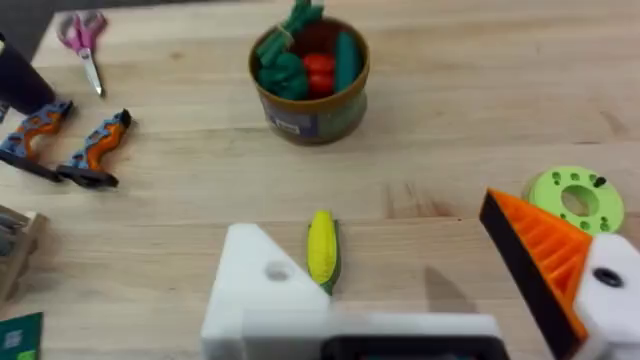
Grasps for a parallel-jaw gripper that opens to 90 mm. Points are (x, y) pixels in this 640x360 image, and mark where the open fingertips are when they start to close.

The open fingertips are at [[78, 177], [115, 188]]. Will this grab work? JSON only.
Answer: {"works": false, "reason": "too_narrow"}

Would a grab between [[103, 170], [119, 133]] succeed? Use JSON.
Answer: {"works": false, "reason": "misses"}

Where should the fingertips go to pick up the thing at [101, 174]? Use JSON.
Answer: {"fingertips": [[86, 203], [106, 163]]}

